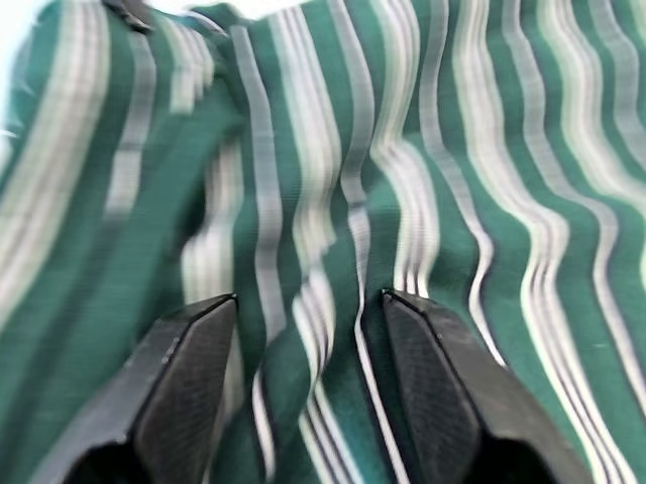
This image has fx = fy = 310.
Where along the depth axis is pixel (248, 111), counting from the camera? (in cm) 10.9
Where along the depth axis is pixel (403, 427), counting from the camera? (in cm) 8.5
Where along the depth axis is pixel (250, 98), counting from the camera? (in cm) 11.0
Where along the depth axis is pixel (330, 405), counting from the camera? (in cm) 8.7
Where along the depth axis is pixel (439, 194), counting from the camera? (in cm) 10.8
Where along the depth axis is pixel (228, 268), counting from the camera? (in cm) 9.7
